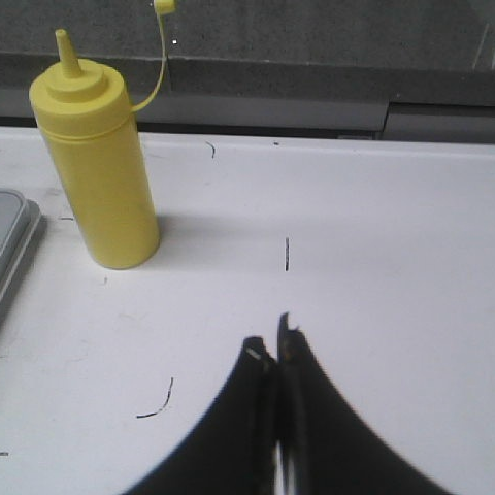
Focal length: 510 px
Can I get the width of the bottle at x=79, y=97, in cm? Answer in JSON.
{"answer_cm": 5.8}

